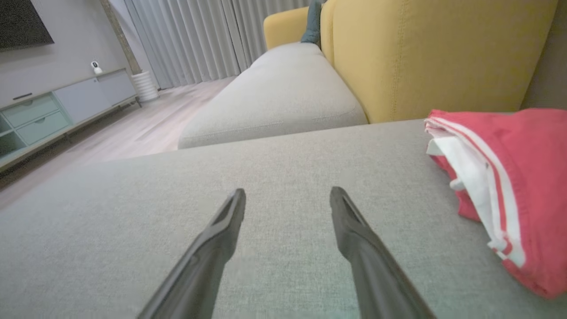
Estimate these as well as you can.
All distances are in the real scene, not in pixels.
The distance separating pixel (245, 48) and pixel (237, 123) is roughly 3293 mm.
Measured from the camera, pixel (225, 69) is 3501 mm away.
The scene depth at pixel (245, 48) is 3310 mm.
